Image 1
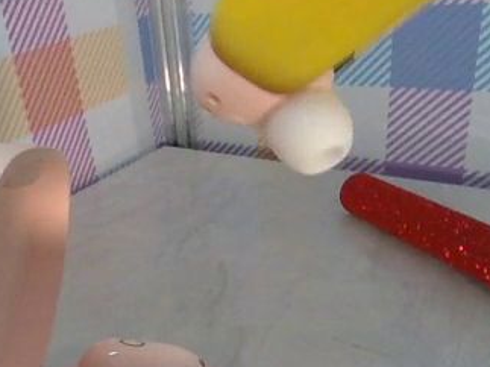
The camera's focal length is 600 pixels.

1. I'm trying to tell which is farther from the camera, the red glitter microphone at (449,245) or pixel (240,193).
pixel (240,193)
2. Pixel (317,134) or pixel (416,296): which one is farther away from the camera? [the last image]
pixel (416,296)
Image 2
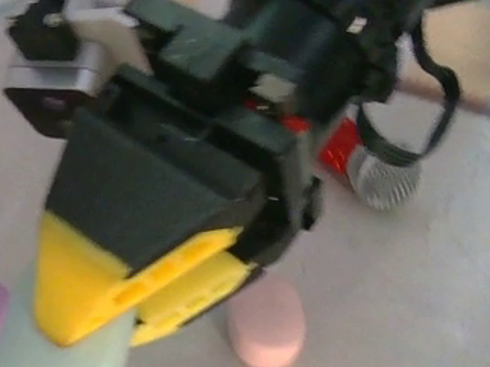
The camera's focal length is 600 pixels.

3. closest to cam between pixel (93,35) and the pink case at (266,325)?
pixel (93,35)
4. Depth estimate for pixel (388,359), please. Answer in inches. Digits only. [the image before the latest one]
15.4
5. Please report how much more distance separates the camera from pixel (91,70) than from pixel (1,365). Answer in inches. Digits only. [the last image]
1.9
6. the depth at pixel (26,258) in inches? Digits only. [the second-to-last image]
3.1
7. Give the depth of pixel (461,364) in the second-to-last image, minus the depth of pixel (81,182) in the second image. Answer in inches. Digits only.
8.4
